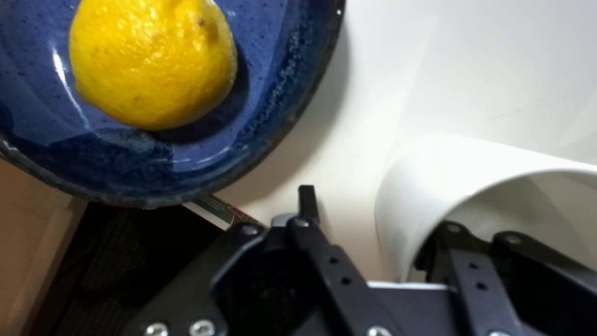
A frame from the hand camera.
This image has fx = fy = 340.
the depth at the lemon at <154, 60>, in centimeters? 13.1cm
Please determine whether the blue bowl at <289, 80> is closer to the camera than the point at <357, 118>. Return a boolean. true
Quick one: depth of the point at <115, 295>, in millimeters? 1125mm
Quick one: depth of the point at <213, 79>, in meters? 0.141m
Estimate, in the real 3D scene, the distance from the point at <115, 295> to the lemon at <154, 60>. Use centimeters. 122.2cm
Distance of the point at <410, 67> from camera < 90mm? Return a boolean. false
